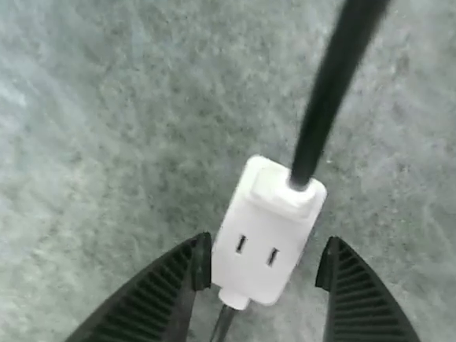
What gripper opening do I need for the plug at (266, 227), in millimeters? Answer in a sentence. The plug at (266, 227) is approximately 29 mm in width.
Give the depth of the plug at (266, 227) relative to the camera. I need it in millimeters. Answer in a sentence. As far as I can tell, the plug at (266, 227) is 120 mm from the camera.
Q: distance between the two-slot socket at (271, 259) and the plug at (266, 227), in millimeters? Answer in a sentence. distance from the two-slot socket at (271, 259) to the plug at (266, 227) is roughly 11 mm
